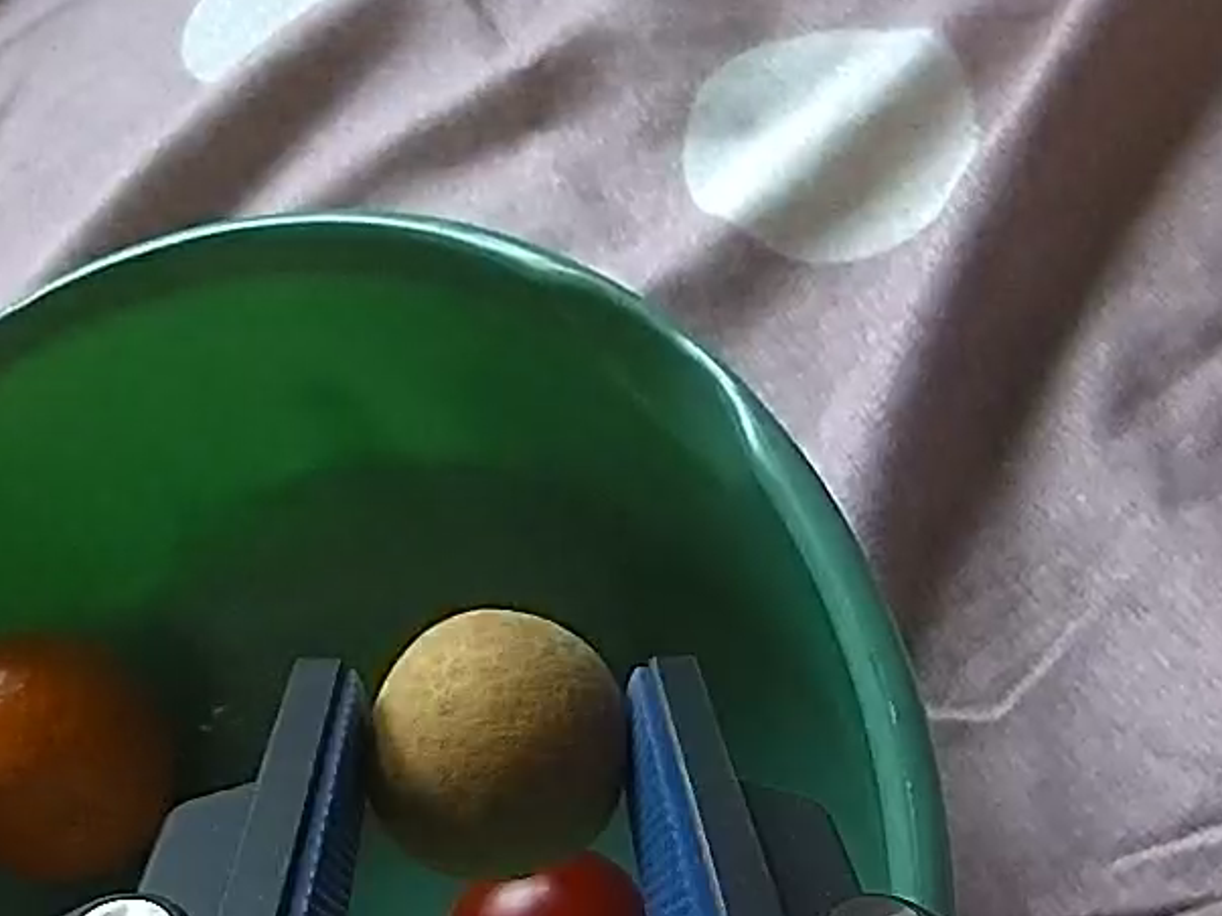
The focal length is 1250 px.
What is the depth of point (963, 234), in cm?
21.3
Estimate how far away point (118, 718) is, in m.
0.196
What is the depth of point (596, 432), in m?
0.166
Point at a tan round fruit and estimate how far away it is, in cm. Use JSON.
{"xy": [497, 771], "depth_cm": 10.7}
